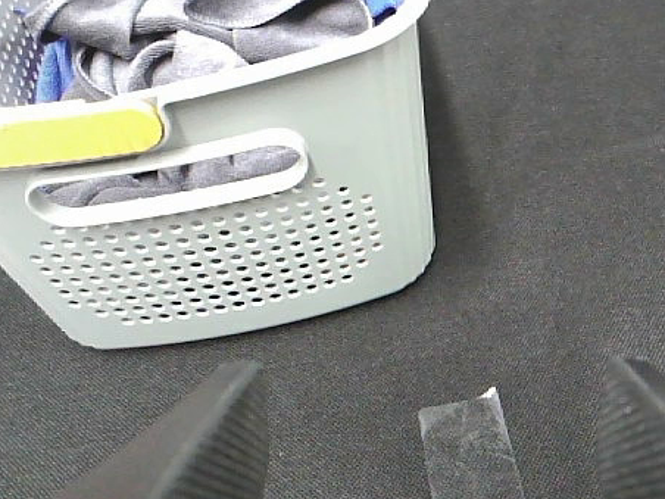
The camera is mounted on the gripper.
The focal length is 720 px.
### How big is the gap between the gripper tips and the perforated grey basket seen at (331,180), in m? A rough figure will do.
0.24 m

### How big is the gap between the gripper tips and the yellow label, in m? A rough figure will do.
0.23 m

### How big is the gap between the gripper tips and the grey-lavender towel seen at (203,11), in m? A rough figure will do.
0.40 m

